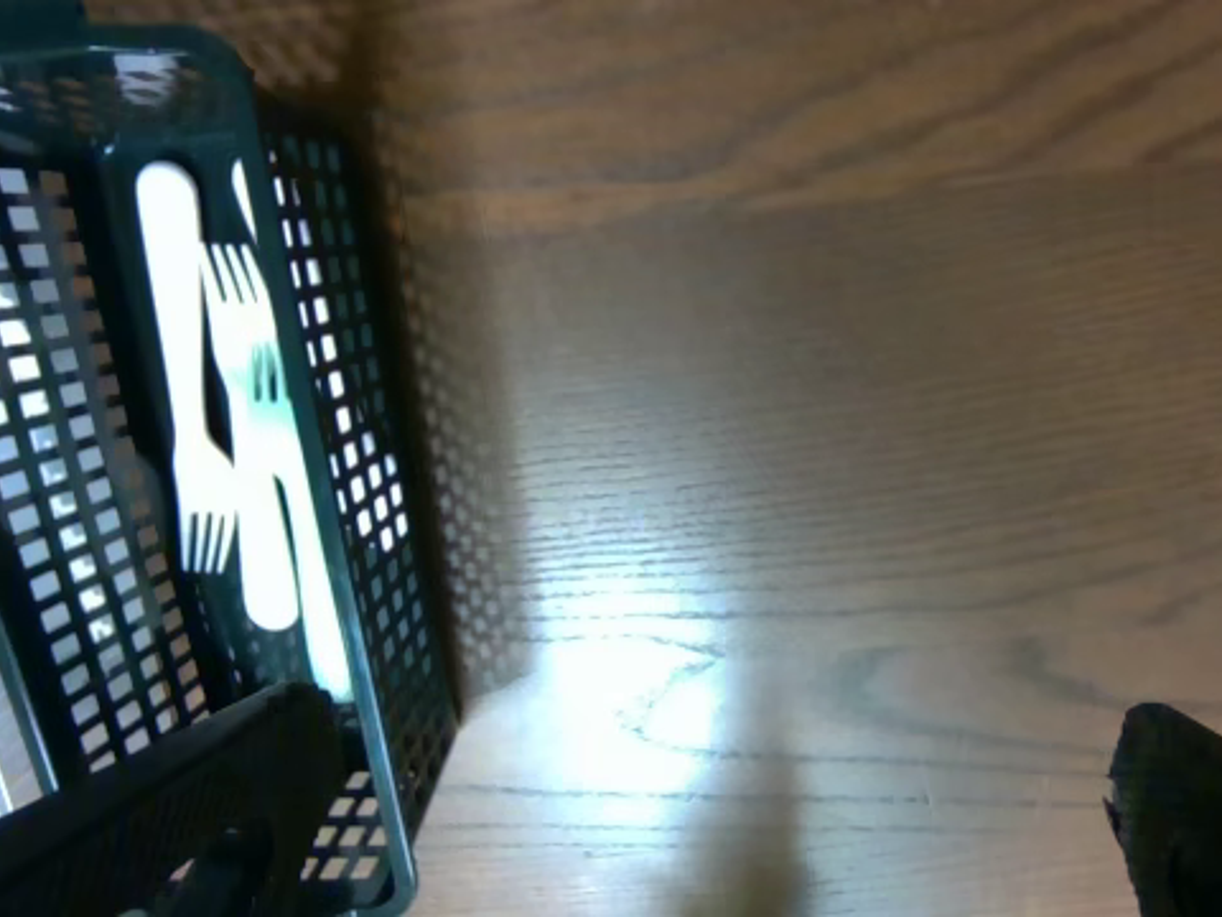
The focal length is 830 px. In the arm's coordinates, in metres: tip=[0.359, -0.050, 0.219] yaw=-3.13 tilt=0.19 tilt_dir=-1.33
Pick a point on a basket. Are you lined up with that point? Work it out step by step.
Basket: at (54, 100)
Where the gripper would land: (746, 398)
Gap right in the image: about -0.216 m
Gap up in the image: about 0.101 m
Image right, in the arm's axes = (cos(yaw), sin(yaw)) = (cos(-3.13), sin(-3.13)) = (-1.000, -0.012)
Image up, in the arm's axes = (-sin(yaw), cos(yaw)) = (0.012, -1.000)
Move = gap right * image right + gap up * image up = -0.216 * (-1.000, -0.012) + 0.101 * (0.012, -1.000) = (0.217, -0.098) m
New position = tip + move = (0.359, -0.050) + (0.217, -0.098) = (0.576, -0.148) m
Length of the move = sqrt(0.217^2 + (-0.098)^2) = 0.238 m
Lined up (within 0.02 m)? 0.238 >= 0.02, so no
